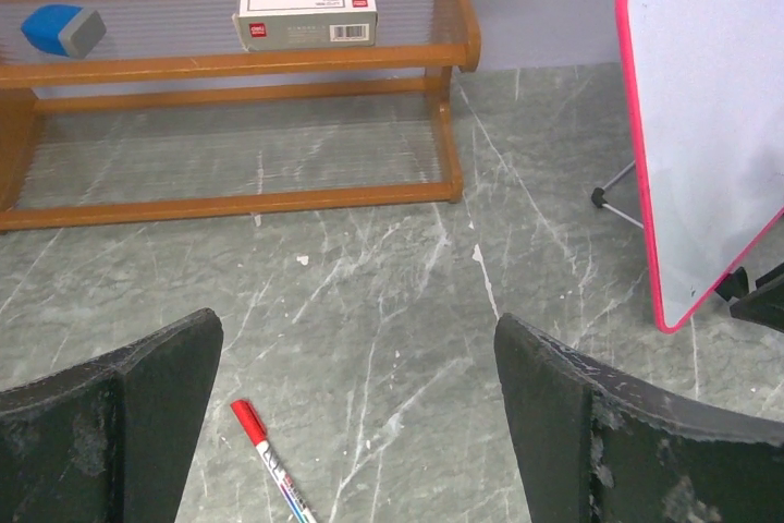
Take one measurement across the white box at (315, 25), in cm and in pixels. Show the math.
Real size: about 11.5 cm
Edges: (235, 25), (376, 25)
Size in pixels = 376 - 235 = 141 px
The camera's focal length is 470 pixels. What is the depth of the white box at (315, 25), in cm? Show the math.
Depth = focal length * real size / size in pixels = 470 * 11.5 / 141 = 38.3 cm
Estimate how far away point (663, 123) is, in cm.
33.0
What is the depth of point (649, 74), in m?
0.307
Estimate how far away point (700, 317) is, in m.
0.451
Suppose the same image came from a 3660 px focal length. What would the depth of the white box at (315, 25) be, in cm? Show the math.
Depth = focal length * real size / size in pixels = 3660 * 11.5 / 141 = 298.5 cm
